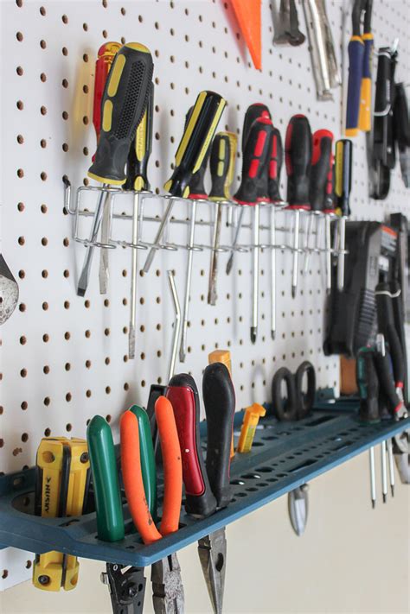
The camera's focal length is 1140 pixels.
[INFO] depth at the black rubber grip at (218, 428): 88 centimetres
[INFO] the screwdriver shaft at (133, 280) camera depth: 98 centimetres
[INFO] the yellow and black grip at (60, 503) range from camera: 86 centimetres
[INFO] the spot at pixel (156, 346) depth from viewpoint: 105 centimetres
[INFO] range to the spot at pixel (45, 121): 92 centimetres
